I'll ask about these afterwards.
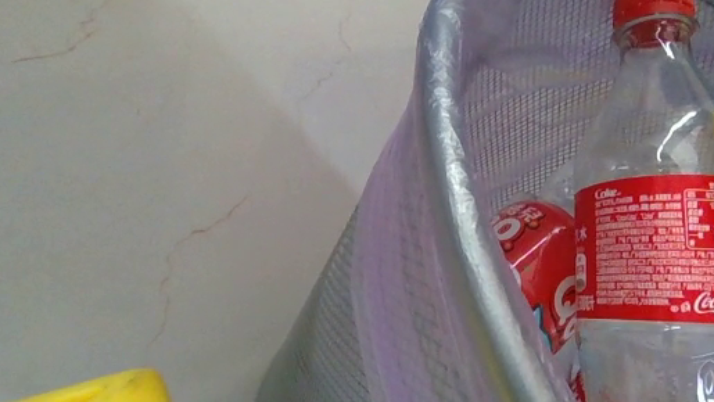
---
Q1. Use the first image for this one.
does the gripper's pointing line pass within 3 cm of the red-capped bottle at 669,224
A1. no

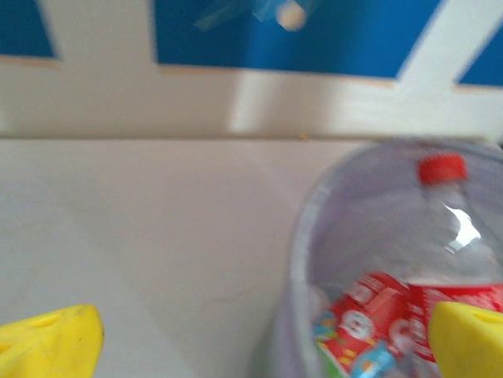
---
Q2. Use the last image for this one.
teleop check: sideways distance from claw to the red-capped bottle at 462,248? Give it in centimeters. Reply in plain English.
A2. Measured sideways from the fingers, the position of the red-capped bottle at 462,248 is 13.9 cm right.

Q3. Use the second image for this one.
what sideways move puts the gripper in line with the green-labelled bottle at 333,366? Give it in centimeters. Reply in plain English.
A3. The arm's lateral step to align the jaws with the green-labelled bottle at 333,366 is 5.0 cm right.

